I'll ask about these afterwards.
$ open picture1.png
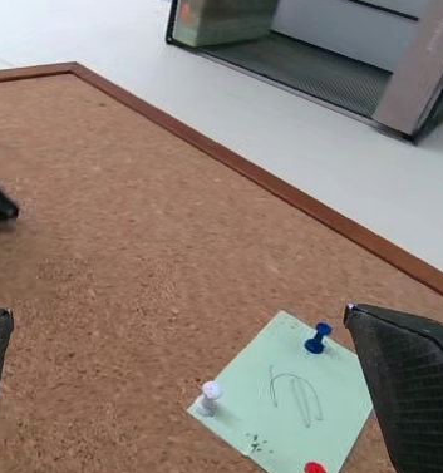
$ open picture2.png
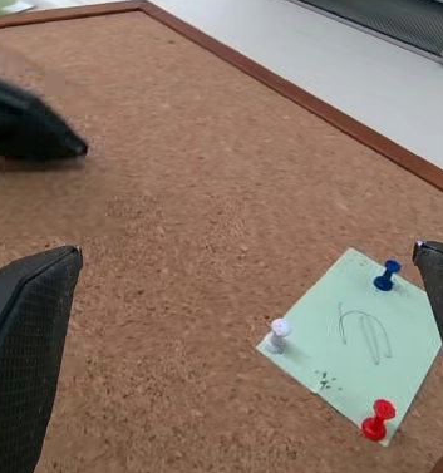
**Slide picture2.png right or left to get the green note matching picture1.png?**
left

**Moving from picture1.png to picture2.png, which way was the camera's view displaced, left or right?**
left

